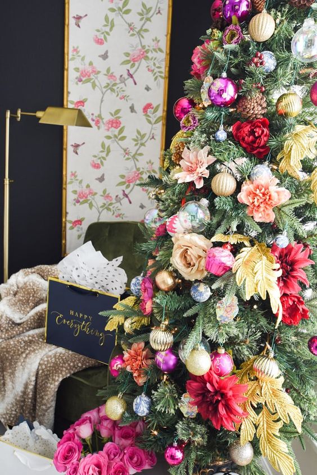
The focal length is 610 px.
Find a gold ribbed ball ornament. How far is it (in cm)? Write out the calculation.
Position in the image: (262, 27)
Edges: (256, 40), (267, 13)
Apparent size = √((267 - 256)² + (40 - 13)²) = 29 px
Real size ≈ 7.5 cm
Distance = focal length × real size / apparent size = 610 × 7.5 / 29 = 157.8 cm
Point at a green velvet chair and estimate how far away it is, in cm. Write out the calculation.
Position in the image: (96, 378)
Edges: (59, 435), (126, 221)
Apparent size = √((126 - 59)² + (435 - 221)²) = 224 px
Real size ≈ 96.0 cm
Distance = focal length × real size / apparent size = 610 × 96.0 / 224 = 261.4 cm
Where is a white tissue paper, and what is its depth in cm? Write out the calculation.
Position in the image: (93, 270)
Edges: (62, 259), (126, 282)
Apparent size = √((126 - 62)² + (282 - 259)²) = 68 px
Real size ≈ 26.7 cm
Distance = focal length × real size / apparent size = 610 × 26.7 / 68 = 239.5 cm
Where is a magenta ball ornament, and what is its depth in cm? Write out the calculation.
Position in the image: (223, 91)
Edges: (216, 105), (229, 78)
Apparent size = √((229 - 216)² + (105 - 78)²) = 30 px
Real size ≈ 7.5 cm
Distance = focal length × real size / apparent size = 610 × 7.5 / 30 = 152.5 cm
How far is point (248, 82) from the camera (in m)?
1.567
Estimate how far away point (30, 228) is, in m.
3.526
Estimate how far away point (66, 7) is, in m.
3.202
